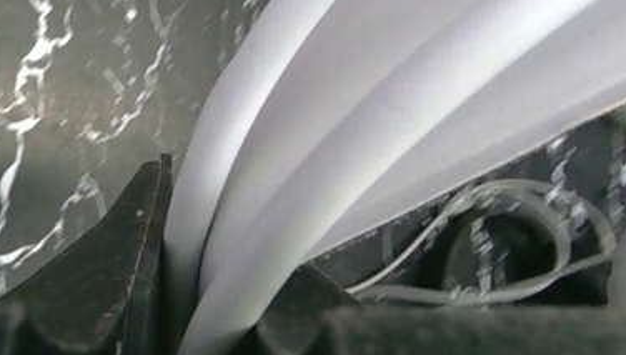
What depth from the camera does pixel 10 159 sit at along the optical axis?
390 mm

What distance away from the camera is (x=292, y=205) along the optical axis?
0.082 meters

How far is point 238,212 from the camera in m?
0.098

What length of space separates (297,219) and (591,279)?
59.1cm

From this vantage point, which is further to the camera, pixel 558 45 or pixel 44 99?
pixel 44 99

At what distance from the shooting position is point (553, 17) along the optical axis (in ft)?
0.244

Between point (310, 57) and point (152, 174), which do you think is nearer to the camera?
point (310, 57)

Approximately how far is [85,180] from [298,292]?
0.354 metres

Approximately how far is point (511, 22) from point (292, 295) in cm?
3.9

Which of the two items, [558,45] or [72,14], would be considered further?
[72,14]

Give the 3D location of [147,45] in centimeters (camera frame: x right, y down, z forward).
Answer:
(-10.5, -8.3, 44.3)

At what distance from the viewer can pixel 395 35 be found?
97 mm

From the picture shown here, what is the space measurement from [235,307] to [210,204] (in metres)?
0.019

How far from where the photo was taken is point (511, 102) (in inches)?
3.39

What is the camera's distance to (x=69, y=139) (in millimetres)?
411

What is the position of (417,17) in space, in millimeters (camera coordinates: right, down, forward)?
(14, -21, 97)

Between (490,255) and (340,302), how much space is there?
55.2 cm

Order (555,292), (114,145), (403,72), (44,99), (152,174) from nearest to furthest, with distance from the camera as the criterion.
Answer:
(403,72) < (152,174) < (44,99) < (114,145) < (555,292)

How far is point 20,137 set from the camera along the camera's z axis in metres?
0.394

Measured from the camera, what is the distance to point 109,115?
0.427 metres

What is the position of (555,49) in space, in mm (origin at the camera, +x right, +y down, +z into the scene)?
(27, -15, 84)

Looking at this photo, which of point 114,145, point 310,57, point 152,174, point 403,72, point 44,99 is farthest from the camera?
point 114,145
